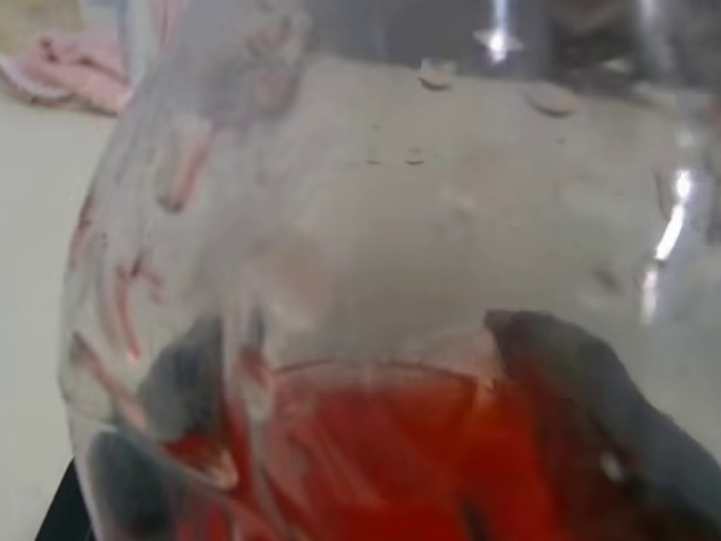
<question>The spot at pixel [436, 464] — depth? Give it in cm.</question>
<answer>10.9 centimeters.</answer>
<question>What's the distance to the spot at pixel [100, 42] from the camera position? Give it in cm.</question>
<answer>54.7 centimeters.</answer>
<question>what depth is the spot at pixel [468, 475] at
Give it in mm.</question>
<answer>110 millimeters.</answer>
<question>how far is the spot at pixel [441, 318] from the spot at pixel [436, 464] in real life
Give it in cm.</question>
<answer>7.6 centimeters.</answer>
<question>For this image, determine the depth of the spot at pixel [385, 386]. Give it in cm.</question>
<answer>12.2 centimeters.</answer>
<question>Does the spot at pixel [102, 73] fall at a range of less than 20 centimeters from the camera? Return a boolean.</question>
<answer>False</answer>
